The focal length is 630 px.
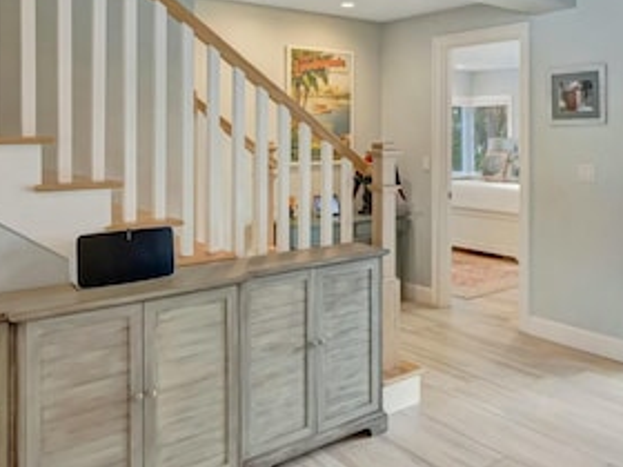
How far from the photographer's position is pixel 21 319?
2.03 metres

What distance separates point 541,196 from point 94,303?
2989 mm

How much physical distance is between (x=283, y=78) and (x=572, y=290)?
2.66m

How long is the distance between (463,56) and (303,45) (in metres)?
3.15

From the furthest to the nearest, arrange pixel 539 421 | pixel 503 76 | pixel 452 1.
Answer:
1. pixel 503 76
2. pixel 452 1
3. pixel 539 421

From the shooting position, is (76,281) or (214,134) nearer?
(76,281)

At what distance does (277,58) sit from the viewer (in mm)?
4925

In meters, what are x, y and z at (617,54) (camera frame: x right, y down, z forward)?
(1.83, -1.07, 3.52)

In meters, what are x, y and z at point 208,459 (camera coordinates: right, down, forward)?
(-0.36, 0.81, 2.49)

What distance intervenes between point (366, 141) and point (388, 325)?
253 cm

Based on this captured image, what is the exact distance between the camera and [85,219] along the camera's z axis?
2.39 metres

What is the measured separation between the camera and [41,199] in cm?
230

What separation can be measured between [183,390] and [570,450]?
5.49ft

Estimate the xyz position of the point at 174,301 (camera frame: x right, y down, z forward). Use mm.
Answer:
(-465, 225, 2332)

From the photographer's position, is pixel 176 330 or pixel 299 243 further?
pixel 299 243

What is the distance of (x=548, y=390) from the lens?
3.41 metres

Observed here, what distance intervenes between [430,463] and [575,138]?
2223 millimetres

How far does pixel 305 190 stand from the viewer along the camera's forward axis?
290cm

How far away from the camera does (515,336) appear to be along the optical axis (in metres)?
4.30

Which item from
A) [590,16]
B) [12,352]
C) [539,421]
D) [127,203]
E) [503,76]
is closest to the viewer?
[12,352]

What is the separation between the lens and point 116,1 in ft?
10.8

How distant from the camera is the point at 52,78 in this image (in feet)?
10.1

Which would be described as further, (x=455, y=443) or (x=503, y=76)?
(x=503, y=76)
